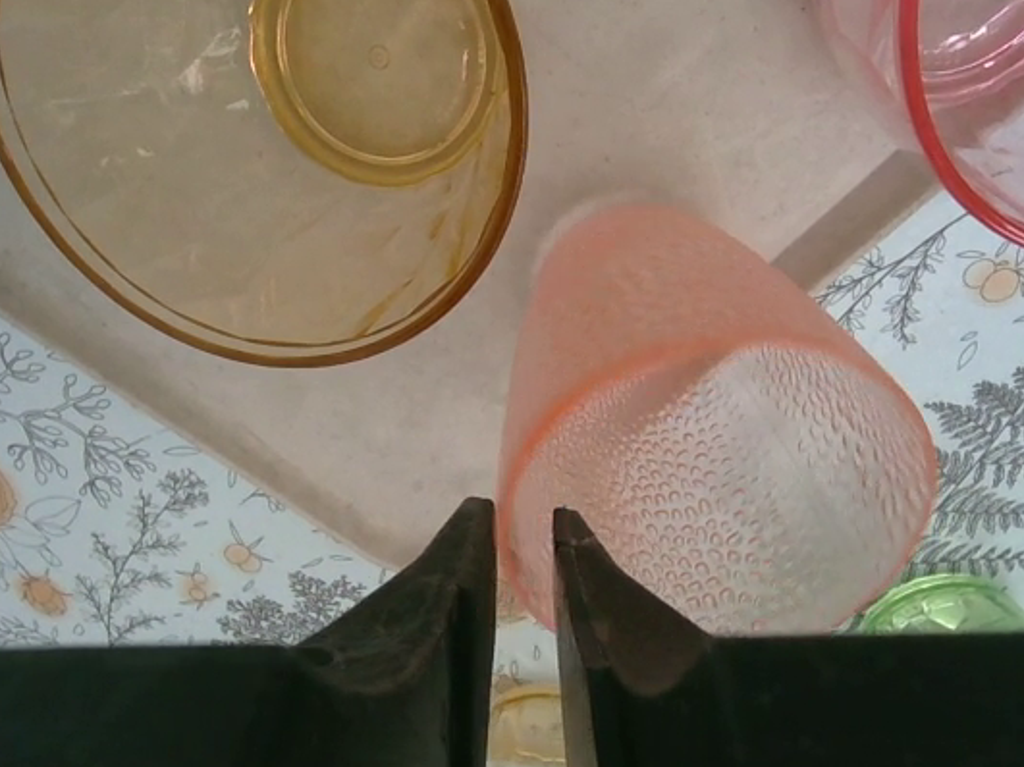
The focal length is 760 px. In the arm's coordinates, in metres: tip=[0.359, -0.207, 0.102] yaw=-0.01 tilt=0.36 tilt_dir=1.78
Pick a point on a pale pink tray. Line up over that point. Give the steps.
Pale pink tray: pixel (677, 114)
Going straight down, the gripper lands at: (521, 518)
Gap right in the picture: about 0.031 m
Gap up in the picture: about 0.063 m
Picture right, in the arm's axes = (cos(yaw), sin(yaw)) = (cos(-0.01), sin(-0.01)) = (1.000, -0.010)
Picture up, in the arm's axes = (-sin(yaw), cos(yaw)) = (0.010, 1.000)
Move = gap right * picture right + gap up * picture up = 0.031 * (1.000, -0.010) + 0.063 * (0.010, 1.000) = (0.032, 0.063) m
Target = tip + move = (0.359, -0.207) + (0.032, 0.063) = (0.391, -0.144) m
Distance to move = sqrt(0.032^2 + 0.063^2) = 0.071 m
Lined up already (within 0.02 m)? 0.071 >= 0.02, so no
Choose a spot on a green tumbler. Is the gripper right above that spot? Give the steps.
Green tumbler: pixel (947, 606)
Going straight down, the gripper lands at: (521, 518)
Gap right in the picture: about 0.142 m
Gap up in the picture: about -0.098 m
Picture right, in the arm's axes = (cos(yaw), sin(yaw)) = (cos(-0.01), sin(-0.01)) = (1.000, -0.010)
Picture up, in the arm's axes = (-sin(yaw), cos(yaw)) = (0.010, 1.000)
Move = gap right * picture right + gap up * picture up = 0.142 * (1.000, -0.010) + (-0.098) * (0.010, 1.000) = (0.141, -0.099) m
Target = tip + move = (0.359, -0.207) + (0.141, -0.099) = (0.500, -0.306) m
Distance to move = sqrt(0.141^2 + (-0.099)^2) = 0.172 m
Lined up (within 0.02 m)? 0.172 >= 0.02, so no
